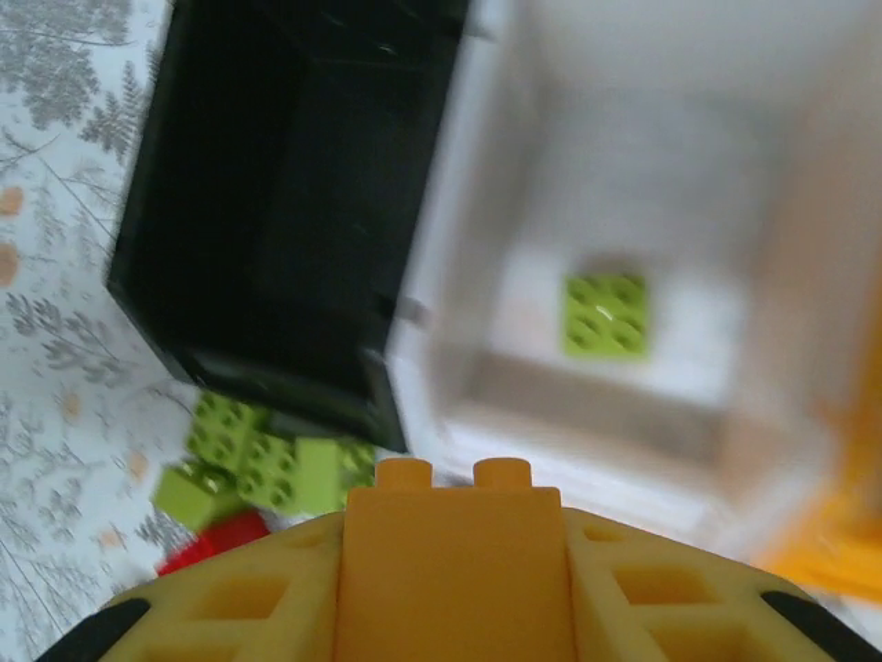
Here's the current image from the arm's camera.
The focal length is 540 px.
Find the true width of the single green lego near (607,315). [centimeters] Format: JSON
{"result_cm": 3.1}
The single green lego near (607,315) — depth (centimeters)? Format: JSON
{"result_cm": 20.1}
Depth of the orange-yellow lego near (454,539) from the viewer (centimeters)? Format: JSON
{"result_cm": 7.7}
